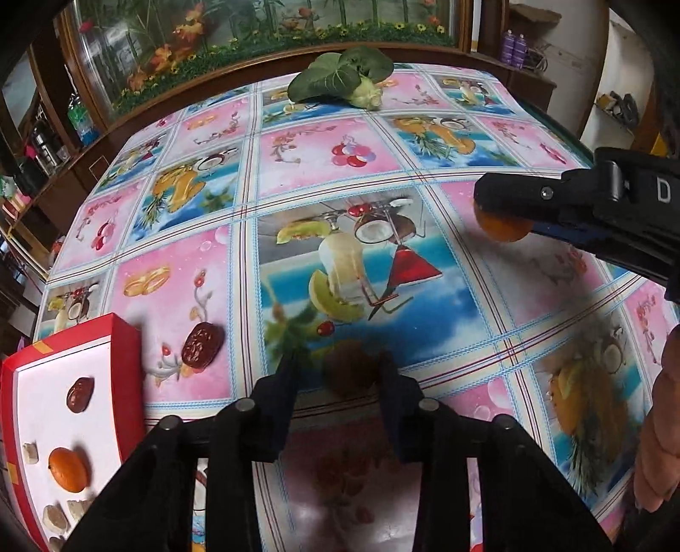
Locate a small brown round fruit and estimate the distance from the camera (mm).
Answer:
[349, 370], 127 mm

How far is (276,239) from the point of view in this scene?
0.173 m

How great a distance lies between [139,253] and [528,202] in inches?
10.65

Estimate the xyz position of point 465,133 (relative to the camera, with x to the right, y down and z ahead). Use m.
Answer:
(0.149, -0.180, 0.241)

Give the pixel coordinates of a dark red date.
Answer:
[80, 395]

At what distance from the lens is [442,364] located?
0.124 m

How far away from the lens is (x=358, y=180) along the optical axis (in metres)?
0.198

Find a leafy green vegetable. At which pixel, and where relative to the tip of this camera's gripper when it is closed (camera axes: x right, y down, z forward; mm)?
(340,79), offset (5, -291, 117)

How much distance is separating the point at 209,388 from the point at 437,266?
152mm

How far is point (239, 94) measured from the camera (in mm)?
329

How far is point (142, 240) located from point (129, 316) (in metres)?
0.080

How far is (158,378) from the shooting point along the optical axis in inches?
5.07

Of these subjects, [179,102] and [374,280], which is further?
[179,102]

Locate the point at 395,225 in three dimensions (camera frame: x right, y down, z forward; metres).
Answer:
(0.040, -0.042, 0.171)

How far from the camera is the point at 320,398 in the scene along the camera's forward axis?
0.121 metres

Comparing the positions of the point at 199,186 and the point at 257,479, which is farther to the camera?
the point at 199,186

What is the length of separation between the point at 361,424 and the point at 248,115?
39.0 cm

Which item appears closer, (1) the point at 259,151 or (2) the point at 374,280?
(2) the point at 374,280

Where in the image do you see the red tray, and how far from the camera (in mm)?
[123, 353], 117 mm

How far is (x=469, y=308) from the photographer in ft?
0.450

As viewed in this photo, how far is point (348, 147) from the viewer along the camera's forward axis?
22.7 cm
